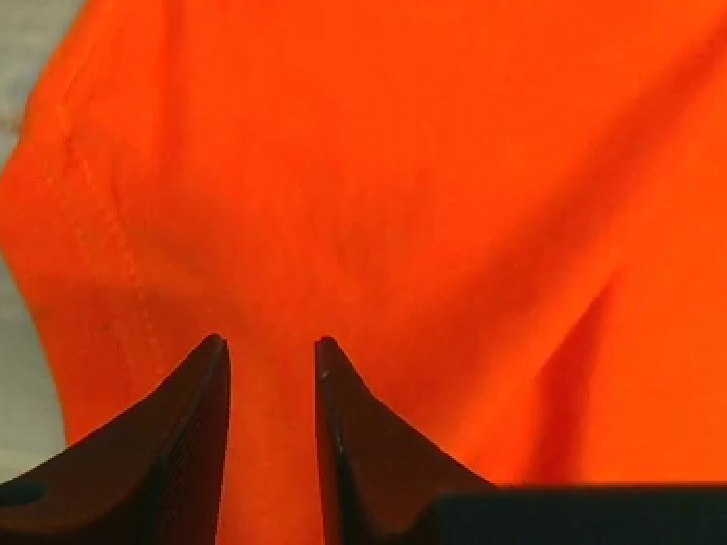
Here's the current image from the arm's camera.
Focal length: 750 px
(1) which is deeper the point at (606, 443) or the point at (56, 74)
Solution: the point at (606, 443)
(2) depth from camera for the point at (293, 224)
Round it.
Solution: 0.20 m
(3) I'd like to know the distance between the point at (56, 74) and the point at (349, 128). Round it.
Solution: 0.07 m
(4) I'd like the distance from the camera to the point at (349, 128). Round it.
Solution: 0.20 m
(5) depth from camera for the point at (235, 278)
Round it.
Solution: 0.19 m
(6) How long would a straight line from the point at (256, 301) to the point at (399, 95) be? Round it.
Solution: 0.07 m
(7) Checking: how far is the point at (399, 95) from my camera right now? Round it.
Solution: 0.20 m
